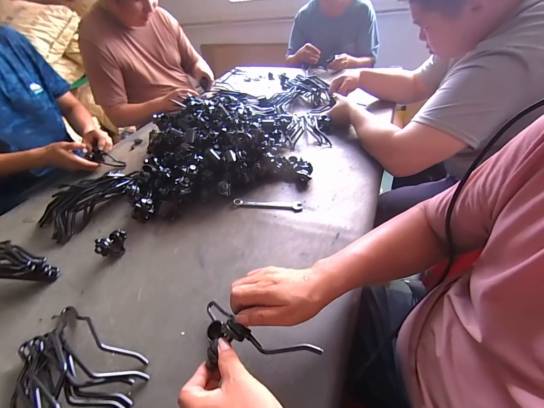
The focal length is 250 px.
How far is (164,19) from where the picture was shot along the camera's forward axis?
1.144 metres

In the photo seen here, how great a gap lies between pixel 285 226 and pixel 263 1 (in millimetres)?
2447

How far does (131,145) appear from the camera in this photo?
3.054 ft

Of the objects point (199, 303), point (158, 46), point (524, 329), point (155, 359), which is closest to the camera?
point (524, 329)

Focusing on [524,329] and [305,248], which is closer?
[524,329]

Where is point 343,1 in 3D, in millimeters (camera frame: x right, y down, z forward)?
(430, -1222, 1534)

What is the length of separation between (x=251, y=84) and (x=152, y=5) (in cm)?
53.6

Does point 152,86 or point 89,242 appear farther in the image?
point 152,86

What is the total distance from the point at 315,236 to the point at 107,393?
40.6cm

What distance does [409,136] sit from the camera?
606 mm

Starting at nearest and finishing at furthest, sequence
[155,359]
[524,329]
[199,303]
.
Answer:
[524,329], [155,359], [199,303]

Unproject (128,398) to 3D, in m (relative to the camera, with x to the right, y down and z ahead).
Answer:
(-0.195, 0.264, 0.345)

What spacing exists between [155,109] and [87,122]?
10.61 inches

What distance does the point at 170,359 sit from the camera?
0.382 meters

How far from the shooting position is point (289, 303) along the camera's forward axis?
1.036ft

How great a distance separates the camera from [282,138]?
83.2 centimetres

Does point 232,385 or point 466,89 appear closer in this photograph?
point 232,385

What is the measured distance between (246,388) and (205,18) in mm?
2912

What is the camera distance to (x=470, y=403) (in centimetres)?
26.8

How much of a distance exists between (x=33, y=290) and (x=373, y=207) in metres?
0.721

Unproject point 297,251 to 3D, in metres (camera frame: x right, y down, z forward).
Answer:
(0.050, 0.096, 0.507)

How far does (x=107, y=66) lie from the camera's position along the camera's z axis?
3.356 ft

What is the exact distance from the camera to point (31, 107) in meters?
0.809
